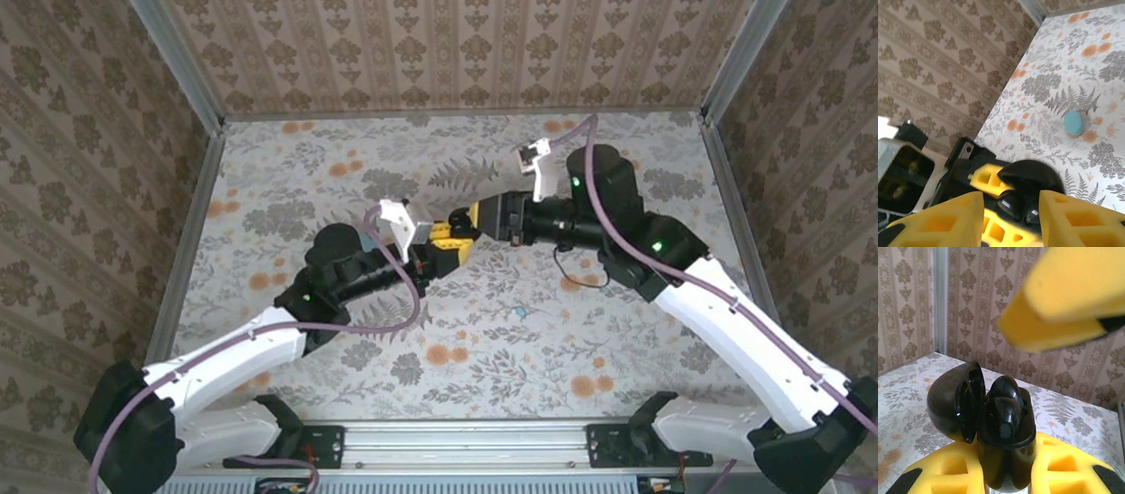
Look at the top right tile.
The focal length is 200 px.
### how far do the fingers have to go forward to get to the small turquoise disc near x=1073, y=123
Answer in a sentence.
The small turquoise disc near x=1073, y=123 is 34.3 cm ahead.

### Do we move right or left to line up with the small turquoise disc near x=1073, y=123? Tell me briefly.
Looks like right.

